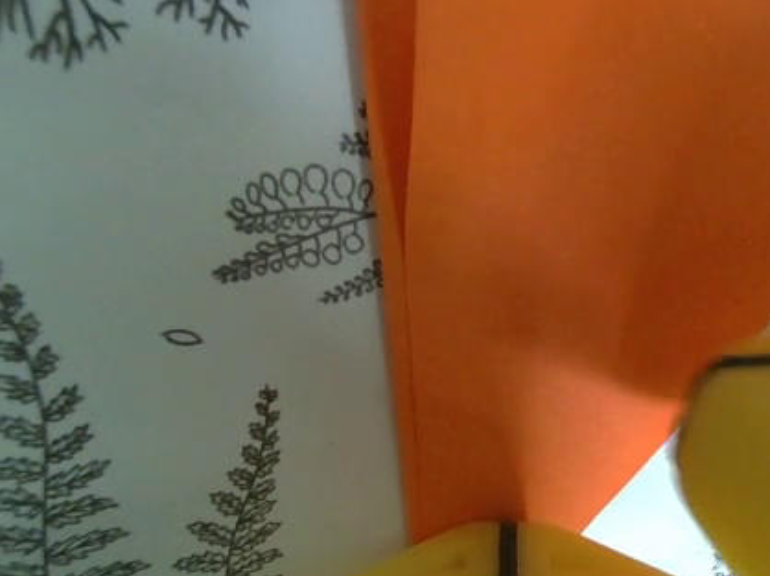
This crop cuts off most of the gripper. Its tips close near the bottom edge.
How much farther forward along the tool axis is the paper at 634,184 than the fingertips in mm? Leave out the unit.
9

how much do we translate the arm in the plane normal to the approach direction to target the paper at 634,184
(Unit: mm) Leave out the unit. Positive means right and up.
(+14, +48)

